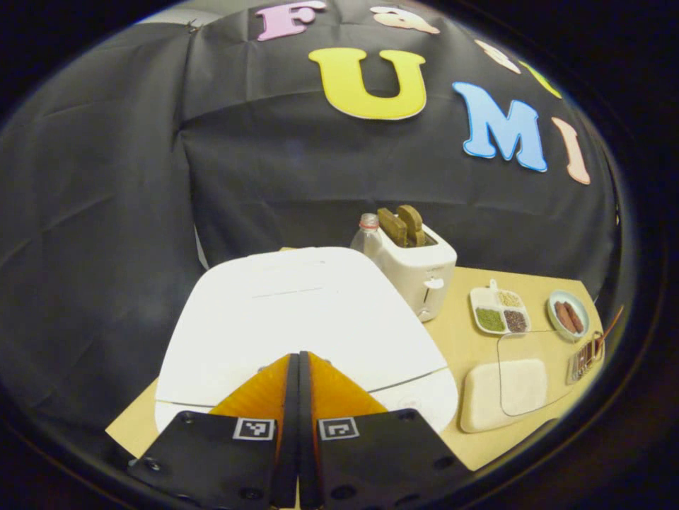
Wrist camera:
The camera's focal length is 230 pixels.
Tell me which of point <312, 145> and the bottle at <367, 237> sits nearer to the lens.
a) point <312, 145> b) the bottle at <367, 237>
b
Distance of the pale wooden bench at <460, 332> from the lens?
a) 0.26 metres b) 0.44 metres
b
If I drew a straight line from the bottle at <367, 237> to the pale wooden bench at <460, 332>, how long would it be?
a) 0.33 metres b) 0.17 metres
a
